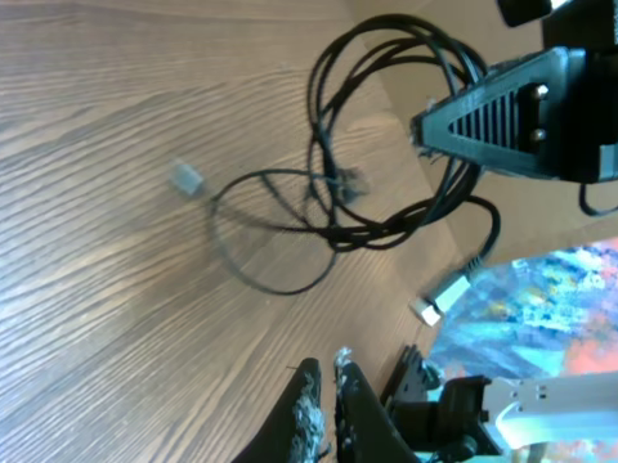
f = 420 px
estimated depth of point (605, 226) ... 83.8 centimeters.
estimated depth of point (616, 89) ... 19.0 centimeters.
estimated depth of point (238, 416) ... 42.5 centimeters.
